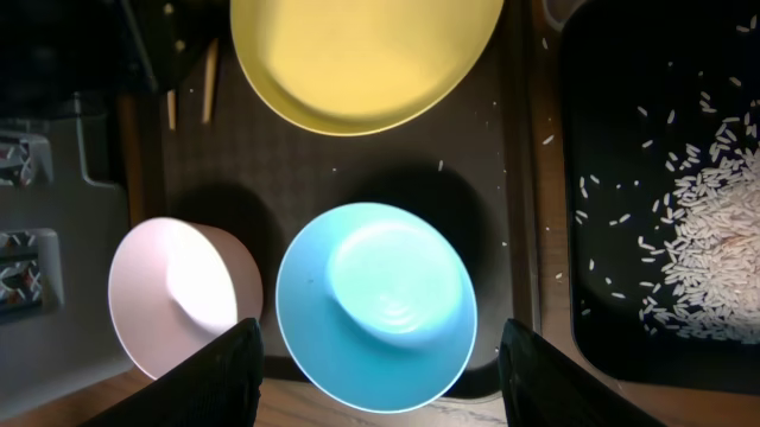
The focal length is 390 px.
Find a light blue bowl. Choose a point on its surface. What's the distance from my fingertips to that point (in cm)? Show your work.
Where the fingertips would meet: pixel (375, 353), depth: about 9.5 cm
Light blue bowl: pixel (378, 310), depth: about 26.3 cm
Ahead = object depth - fingertip depth = 26.3 - 9.5 = 16.8 cm
Right of the fingertips: about 0.1 cm
Down from the fingertips: about 3.2 cm
Straight-line distance = sqrt(ahead^2 + right^2 + down^2) = sqrt(16.8^2 + 0.1^2 + 3.2^2) = 17.1 cm
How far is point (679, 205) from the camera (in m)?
0.20
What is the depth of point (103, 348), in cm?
31.8
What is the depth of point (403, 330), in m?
0.26
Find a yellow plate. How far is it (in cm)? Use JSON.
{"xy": [352, 63], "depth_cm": 26.0}
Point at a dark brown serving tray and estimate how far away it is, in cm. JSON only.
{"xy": [246, 176], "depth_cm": 29.5}
